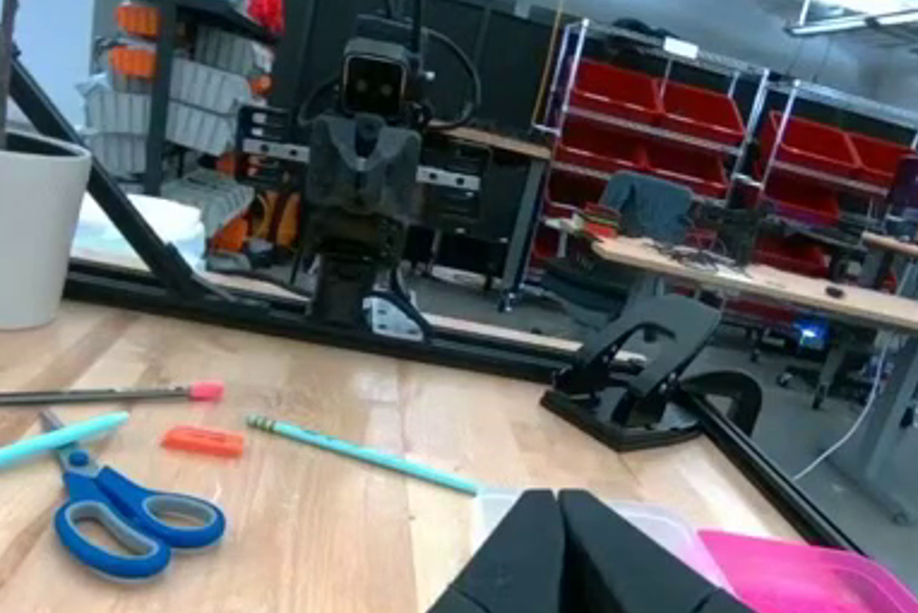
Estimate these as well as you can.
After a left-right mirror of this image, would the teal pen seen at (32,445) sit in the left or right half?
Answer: right
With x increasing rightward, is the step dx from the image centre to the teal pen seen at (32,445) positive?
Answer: no
